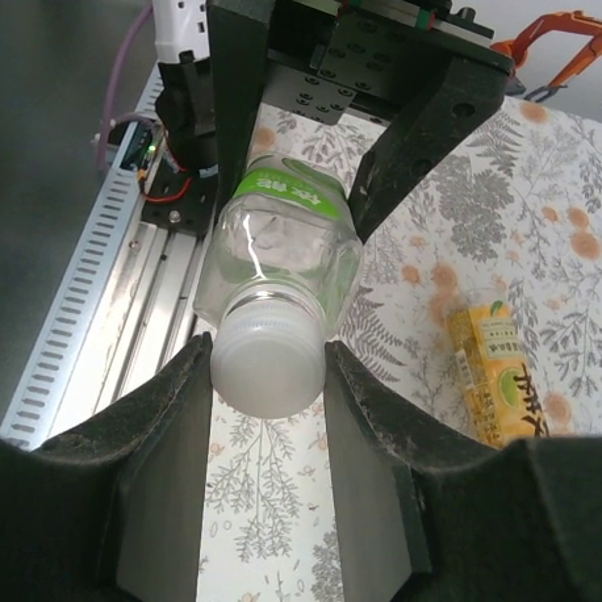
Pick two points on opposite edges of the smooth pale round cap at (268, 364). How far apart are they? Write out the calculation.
Actual span ≈ 3.3 cm
Edge pixels: (268, 300), (268, 418)
Span in the image = 418 - 300 = 118 px
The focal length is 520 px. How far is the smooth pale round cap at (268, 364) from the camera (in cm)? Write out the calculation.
Distance from the camera = focal length · actual span / span in the image = 520 · 3.3 / 118 = 14.5 cm
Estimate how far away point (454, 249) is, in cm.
59.0
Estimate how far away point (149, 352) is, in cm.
47.7
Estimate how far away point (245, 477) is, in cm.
44.2
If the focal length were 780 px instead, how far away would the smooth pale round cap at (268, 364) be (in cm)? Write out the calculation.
Distance from the camera = focal length · actual span / span in the image = 780 · 3.3 / 118 = 21.8 cm
